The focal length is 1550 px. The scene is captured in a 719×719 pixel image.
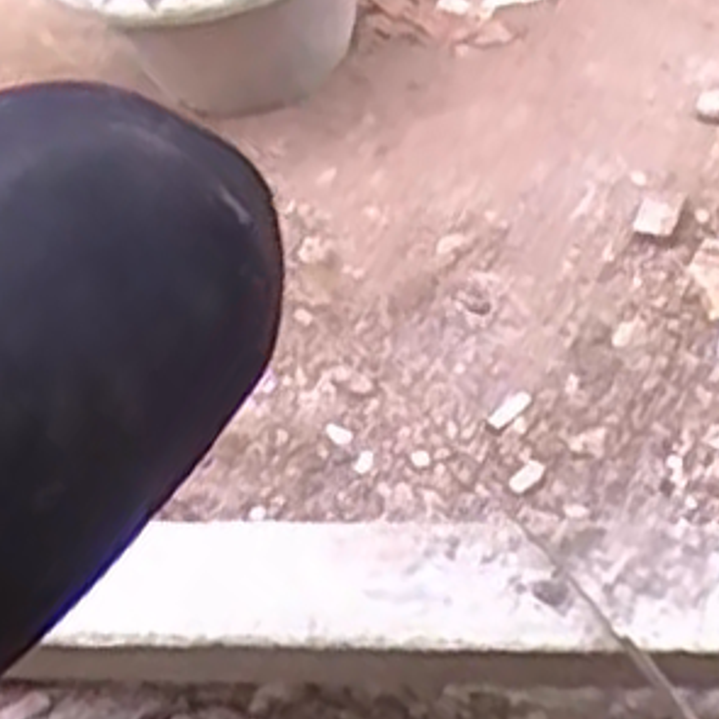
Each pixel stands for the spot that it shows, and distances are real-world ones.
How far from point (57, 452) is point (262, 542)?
0.344 meters

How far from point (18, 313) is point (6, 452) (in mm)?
38

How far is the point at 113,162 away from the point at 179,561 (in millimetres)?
358

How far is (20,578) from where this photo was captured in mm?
433

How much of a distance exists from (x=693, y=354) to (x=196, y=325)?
59.1cm

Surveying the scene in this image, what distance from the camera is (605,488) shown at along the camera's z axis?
91.5 centimetres

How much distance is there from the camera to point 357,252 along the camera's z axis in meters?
1.044

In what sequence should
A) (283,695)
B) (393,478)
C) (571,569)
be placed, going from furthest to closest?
1. (393,478)
2. (283,695)
3. (571,569)

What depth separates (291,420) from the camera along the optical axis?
97.3cm

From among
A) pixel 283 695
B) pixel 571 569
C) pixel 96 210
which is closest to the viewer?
pixel 96 210

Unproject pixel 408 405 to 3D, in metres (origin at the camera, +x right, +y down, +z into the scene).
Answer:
(0.031, 0.029, 0.969)

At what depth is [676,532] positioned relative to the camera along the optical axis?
746mm

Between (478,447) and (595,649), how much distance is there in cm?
24.1

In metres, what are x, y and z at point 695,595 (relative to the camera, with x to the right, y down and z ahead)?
(0.157, 0.110, 0.725)

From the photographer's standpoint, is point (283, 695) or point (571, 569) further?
point (283, 695)

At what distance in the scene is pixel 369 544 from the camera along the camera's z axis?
761mm

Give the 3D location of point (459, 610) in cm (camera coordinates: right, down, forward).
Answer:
(4.7, 11.8, 73.7)

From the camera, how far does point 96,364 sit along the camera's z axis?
42.2cm

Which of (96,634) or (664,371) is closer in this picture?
(96,634)

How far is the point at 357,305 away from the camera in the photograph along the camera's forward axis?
101.9cm

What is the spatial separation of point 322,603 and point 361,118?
0.468 metres

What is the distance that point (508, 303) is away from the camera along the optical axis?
0.993 m
